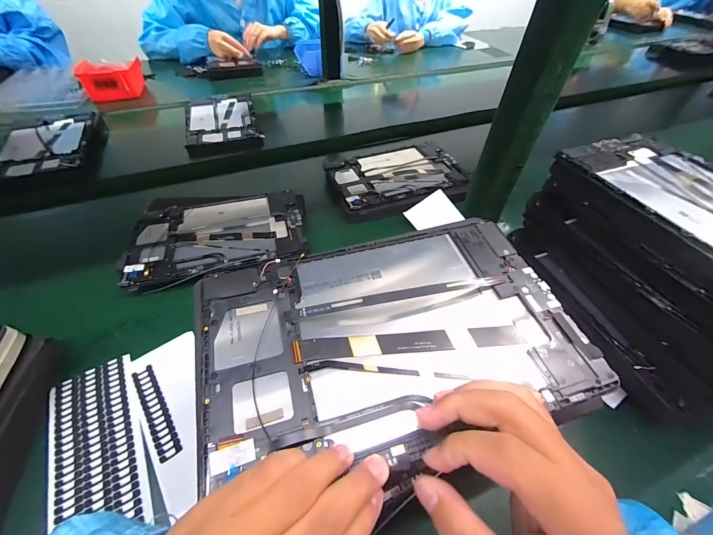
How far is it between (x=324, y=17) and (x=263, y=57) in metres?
0.426

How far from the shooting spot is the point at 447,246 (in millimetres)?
256

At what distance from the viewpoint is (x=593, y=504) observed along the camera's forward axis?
115 millimetres

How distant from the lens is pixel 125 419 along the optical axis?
30.2 cm

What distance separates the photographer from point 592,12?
281 millimetres

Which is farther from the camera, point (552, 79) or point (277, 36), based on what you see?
point (277, 36)

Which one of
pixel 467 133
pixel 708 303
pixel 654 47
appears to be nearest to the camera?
pixel 708 303

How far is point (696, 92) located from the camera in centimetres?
158.4

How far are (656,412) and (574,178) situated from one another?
0.774ft

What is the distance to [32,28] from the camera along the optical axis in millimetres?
896

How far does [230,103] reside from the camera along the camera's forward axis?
0.770 meters

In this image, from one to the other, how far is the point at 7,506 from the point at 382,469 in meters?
0.336

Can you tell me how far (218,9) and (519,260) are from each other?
4.175 ft

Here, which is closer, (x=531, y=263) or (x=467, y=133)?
(x=531, y=263)

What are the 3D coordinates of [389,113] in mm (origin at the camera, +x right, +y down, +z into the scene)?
(175, -809, 1632)

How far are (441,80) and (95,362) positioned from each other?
163.0cm

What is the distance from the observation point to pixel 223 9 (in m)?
1.014

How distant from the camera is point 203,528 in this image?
117mm

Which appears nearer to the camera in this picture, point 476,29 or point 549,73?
point 549,73

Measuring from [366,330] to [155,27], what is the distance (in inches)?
48.08

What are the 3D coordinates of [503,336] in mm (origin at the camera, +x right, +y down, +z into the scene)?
(98, 46, 208)

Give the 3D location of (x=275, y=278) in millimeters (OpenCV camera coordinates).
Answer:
(-59, 8, 226)

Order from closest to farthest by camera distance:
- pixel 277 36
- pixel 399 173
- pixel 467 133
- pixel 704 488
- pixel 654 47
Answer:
pixel 704 488 < pixel 399 173 < pixel 467 133 < pixel 277 36 < pixel 654 47
